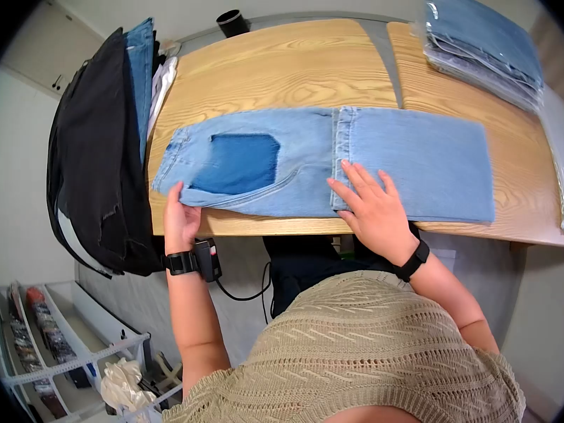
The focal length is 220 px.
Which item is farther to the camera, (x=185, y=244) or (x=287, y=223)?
(x=287, y=223)

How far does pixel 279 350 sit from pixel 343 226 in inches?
8.92

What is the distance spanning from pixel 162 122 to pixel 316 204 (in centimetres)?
46.6

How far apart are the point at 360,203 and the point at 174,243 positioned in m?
0.301

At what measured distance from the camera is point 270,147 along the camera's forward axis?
0.386 m

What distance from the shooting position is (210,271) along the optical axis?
32.7cm

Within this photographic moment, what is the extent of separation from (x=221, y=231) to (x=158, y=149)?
29.3cm

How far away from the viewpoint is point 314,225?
362 millimetres

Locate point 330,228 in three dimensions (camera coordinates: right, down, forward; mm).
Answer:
(81, 28, 355)

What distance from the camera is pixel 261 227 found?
386mm

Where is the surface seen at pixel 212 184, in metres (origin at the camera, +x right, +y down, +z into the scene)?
(-0.125, -0.049, 0.376)

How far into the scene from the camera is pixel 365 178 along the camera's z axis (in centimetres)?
31.4

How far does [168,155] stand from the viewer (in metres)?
0.397

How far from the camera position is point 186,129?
0.419 metres

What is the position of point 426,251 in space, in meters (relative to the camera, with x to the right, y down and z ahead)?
(0.208, 0.056, 0.258)

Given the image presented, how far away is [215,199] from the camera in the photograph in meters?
0.343

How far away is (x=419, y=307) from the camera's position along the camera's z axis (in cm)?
19.4

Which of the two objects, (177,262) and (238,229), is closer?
(177,262)

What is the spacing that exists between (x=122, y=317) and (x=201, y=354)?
70.23 inches

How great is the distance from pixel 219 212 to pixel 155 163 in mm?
247
